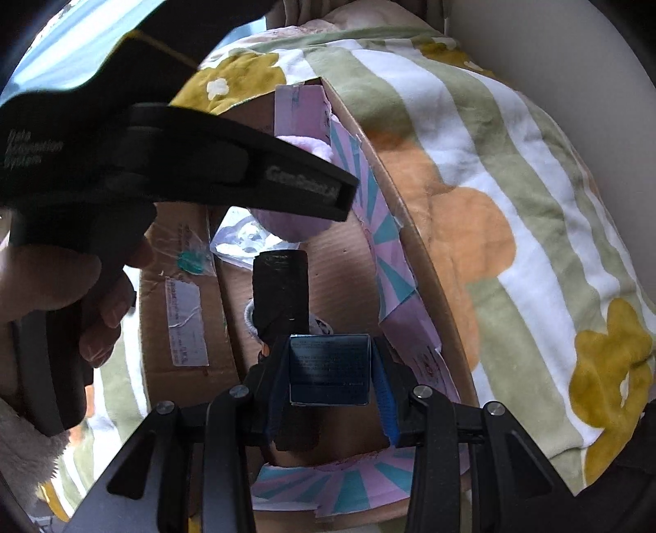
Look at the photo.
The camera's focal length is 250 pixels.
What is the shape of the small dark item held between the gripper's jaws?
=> Rectangular, like a small box.
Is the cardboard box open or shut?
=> The cardboard box is open.
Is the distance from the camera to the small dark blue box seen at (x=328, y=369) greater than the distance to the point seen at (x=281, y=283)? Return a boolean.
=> False
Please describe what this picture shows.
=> A hand-held gripper holds a small dark box above an open cardboard box containing several items, which rests on a striped fabric with a floral pattern.
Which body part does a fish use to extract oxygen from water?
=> A fish uses its gills to extract oxygen from water.
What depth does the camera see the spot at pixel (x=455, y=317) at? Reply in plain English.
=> 18.6 centimetres from the camera.
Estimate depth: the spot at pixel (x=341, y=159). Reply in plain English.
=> It's roughly 18.6 centimetres from the lens.
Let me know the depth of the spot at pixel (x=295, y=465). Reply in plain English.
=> 15.5 centimetres, roughly.
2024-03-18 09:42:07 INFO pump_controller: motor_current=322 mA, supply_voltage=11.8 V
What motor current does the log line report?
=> The log line reports a motor current of 322 mA.
